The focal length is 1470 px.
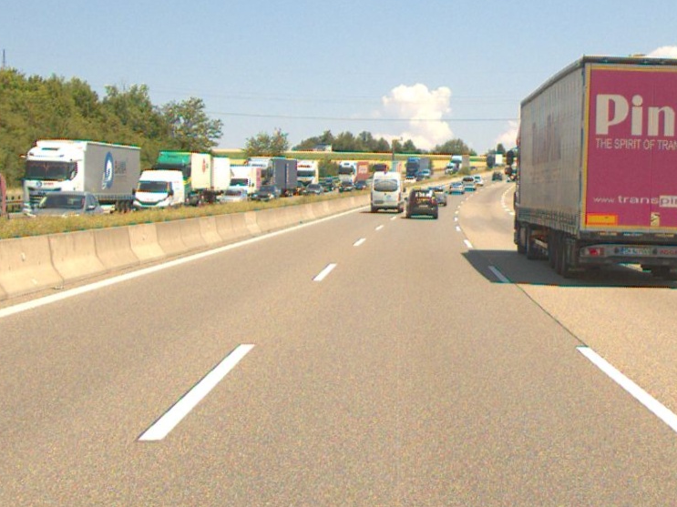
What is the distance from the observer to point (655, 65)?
82.9 feet

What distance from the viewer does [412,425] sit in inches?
401

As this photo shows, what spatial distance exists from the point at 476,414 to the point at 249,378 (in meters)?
2.73

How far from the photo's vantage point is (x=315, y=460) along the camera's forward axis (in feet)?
28.9

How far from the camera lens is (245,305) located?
21.3 m

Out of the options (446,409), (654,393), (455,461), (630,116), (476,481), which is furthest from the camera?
(630,116)

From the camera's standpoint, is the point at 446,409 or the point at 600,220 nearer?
the point at 446,409

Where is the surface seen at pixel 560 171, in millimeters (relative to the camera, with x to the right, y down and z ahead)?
(4600, -1612, 30134)

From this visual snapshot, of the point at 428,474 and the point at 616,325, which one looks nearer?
the point at 428,474

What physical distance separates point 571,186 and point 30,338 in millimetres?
14471

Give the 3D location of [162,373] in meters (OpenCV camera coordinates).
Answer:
(-1.54, 1.00, 13.06)

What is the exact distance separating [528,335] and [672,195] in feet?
30.5

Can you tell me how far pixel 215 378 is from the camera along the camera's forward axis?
503 inches

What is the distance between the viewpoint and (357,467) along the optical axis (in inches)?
339

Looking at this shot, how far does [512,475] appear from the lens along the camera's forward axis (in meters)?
8.26

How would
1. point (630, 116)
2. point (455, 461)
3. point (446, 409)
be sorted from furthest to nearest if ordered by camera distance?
point (630, 116), point (446, 409), point (455, 461)

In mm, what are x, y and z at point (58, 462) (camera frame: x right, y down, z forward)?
(-1613, 1154, 8667)

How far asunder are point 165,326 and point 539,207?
1809 cm

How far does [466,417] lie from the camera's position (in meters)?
10.6

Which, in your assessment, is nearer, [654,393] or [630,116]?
[654,393]

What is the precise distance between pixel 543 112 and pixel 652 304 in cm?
1258

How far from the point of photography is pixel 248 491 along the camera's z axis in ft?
26.0

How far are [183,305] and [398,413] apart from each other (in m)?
10.6
